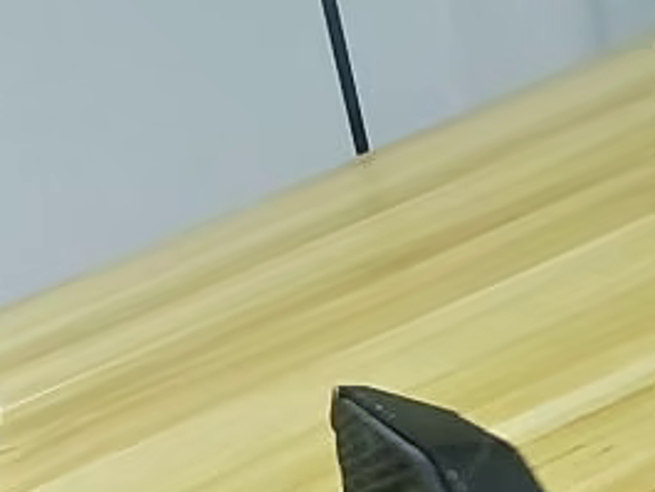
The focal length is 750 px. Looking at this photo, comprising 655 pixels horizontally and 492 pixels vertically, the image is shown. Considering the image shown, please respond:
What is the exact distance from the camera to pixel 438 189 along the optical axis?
29.82 inches

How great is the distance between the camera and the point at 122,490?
40.1 centimetres

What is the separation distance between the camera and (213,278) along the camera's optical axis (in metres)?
0.704

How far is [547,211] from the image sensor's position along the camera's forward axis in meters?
0.633

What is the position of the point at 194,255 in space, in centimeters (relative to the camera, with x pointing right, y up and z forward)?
(-14.0, -0.9, 78.5)

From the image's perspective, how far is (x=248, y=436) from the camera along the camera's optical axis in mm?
426

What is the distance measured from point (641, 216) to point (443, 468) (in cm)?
54.5

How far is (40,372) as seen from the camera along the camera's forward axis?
0.595m

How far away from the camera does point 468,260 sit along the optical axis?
58.3 cm

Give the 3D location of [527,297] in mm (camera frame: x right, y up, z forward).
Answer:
(123, -35, 504)

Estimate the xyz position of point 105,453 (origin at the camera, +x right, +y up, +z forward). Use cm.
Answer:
(-13.8, -13.0, 44.4)

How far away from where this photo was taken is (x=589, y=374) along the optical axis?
0.407 metres

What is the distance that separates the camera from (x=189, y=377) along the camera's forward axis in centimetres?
51.7

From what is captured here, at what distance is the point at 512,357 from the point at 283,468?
144 millimetres
